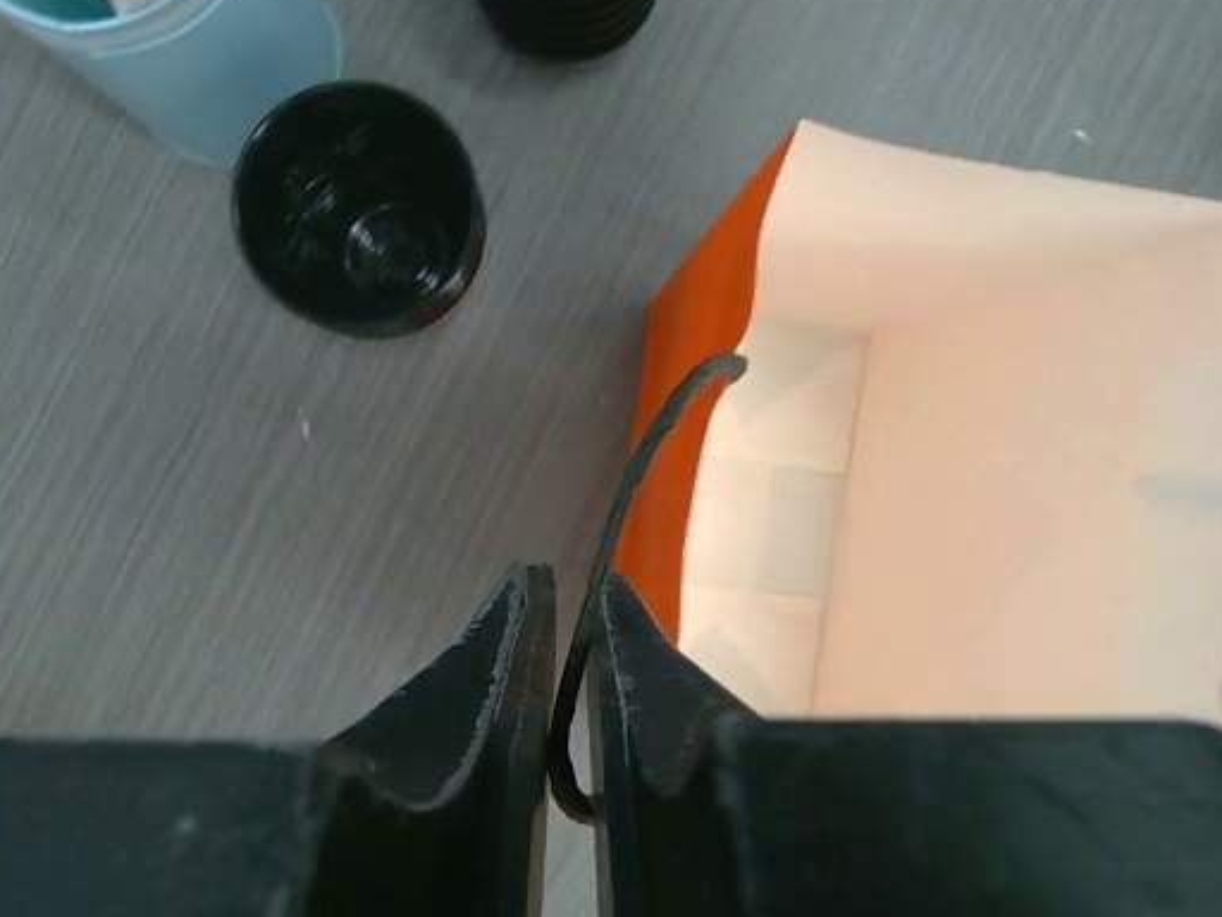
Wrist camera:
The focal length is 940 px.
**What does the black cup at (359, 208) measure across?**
About 89 millimeters.

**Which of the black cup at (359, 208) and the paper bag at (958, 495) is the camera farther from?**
The black cup.

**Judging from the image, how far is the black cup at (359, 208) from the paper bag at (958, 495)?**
About 275 millimeters.

